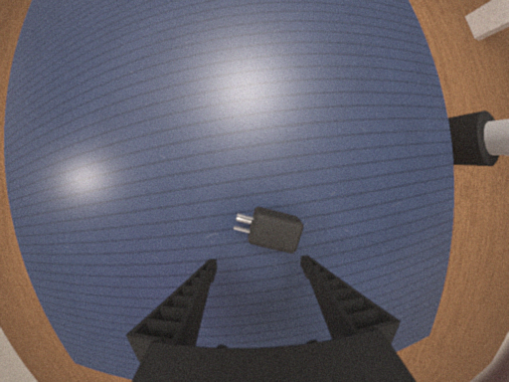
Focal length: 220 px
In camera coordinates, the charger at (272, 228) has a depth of 19.0 centimeters.
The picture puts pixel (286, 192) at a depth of 22.1 centimeters.
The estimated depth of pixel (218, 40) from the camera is 20.2 centimeters.
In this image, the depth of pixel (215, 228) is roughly 22.4 centimeters.
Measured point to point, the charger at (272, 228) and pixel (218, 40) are 20.7 centimeters apart.
